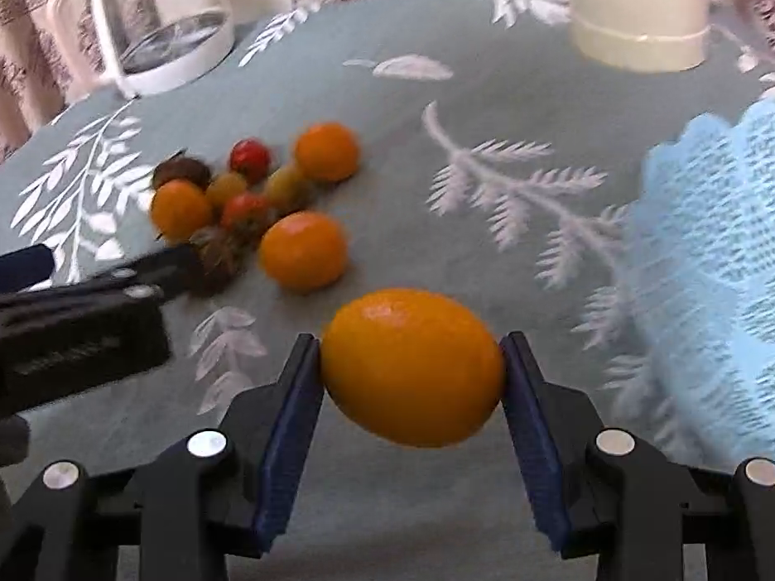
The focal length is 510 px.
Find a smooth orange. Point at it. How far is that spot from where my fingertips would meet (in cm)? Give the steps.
Where the fingertips would meet: at (414, 355), depth ≈ 12.9 cm
Smooth orange: at (414, 380), depth ≈ 10.2 cm
Ahead = object depth − fingertip depth = 10.2 − 12.9 = -2.7 cm
Right of the fingertips ≈ 0.0 cm
Down from the fingertips ≈ -0.2 cm
Straight-line distance = √(ahead² + right² + down²) = √((-2.7)² + 0.0² + (-0.2)²) = 2.7 cm
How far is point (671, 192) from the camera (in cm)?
19.2
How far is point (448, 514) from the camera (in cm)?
14.9
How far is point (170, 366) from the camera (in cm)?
21.5
